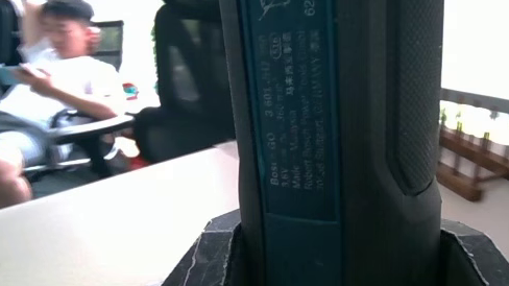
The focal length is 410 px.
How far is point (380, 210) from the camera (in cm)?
6.4
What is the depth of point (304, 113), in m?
0.06
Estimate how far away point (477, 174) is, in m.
0.60
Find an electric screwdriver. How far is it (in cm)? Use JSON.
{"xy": [333, 13], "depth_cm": 5.7}
